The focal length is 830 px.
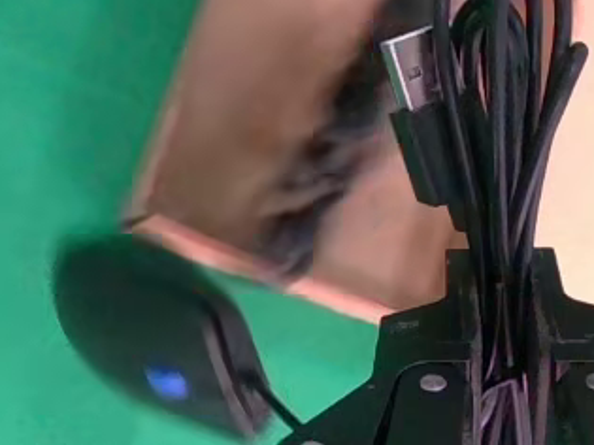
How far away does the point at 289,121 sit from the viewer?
1.359 ft

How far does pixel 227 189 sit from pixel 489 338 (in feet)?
0.894

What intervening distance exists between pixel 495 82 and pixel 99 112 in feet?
0.920

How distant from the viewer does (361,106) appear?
1.411 ft

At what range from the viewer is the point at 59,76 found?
0.382 metres

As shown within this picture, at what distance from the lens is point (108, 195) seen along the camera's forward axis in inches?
15.21

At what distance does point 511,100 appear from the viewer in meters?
0.136

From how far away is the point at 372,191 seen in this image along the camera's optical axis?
43.0cm

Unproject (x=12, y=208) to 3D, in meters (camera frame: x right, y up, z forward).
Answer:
(-0.116, 0.005, 0.371)

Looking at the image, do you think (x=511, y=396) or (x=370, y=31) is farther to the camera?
(x=370, y=31)

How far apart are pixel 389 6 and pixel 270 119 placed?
0.304 ft

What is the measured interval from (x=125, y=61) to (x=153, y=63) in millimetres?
12

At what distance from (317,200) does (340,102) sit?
0.052m

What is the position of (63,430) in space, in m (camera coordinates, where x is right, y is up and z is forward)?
(-0.098, -0.090, 0.373)

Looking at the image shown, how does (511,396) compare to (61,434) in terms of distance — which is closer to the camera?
(511,396)

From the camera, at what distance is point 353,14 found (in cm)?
43.1

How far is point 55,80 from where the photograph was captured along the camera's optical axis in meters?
0.381

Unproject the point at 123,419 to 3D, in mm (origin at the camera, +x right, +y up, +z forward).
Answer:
(-75, -88, 382)

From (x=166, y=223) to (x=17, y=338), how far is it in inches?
3.04

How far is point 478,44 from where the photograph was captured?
138mm
